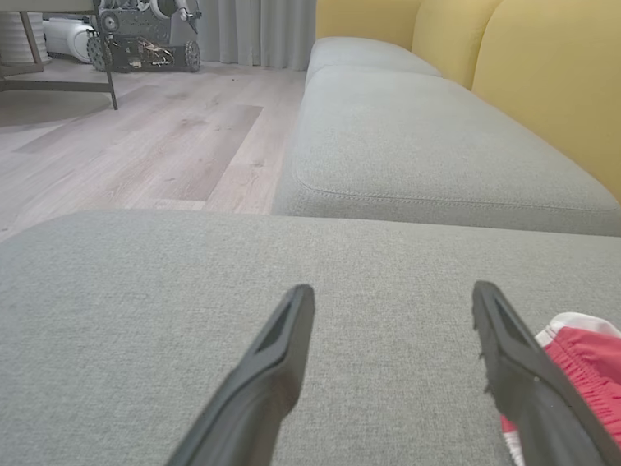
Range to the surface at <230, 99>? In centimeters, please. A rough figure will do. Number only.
246

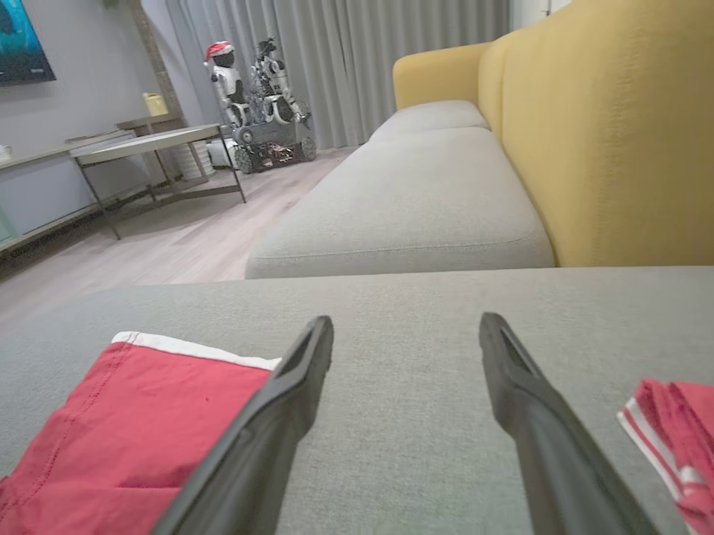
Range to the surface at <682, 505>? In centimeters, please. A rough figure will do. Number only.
14

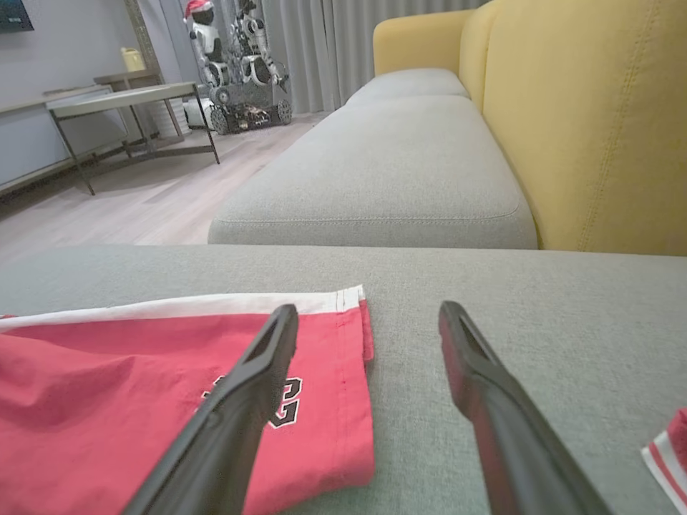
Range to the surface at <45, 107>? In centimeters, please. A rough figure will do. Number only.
214

